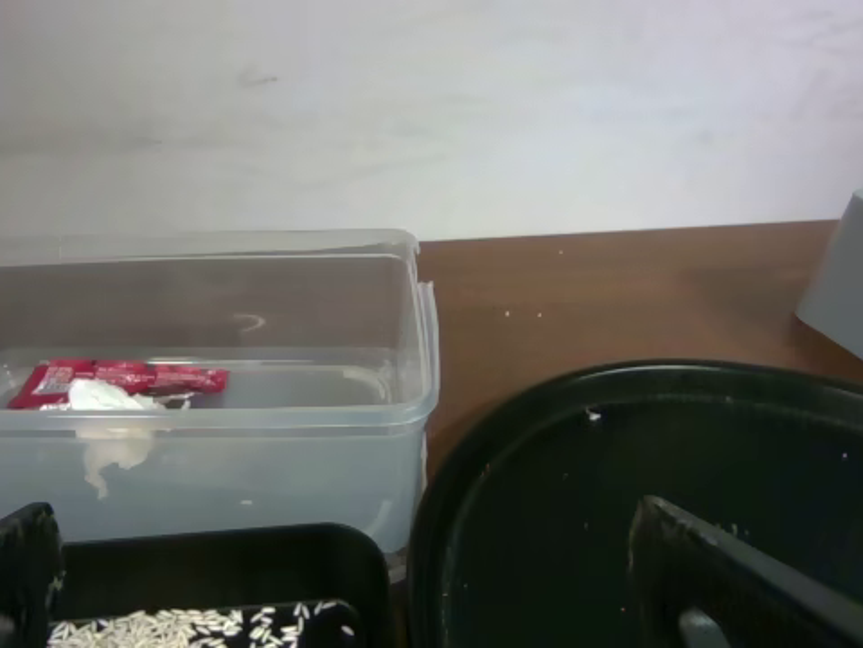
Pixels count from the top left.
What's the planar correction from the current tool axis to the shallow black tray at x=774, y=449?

right: 0.250 m and down: 0.143 m

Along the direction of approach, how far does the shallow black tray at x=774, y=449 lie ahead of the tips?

0.203 m

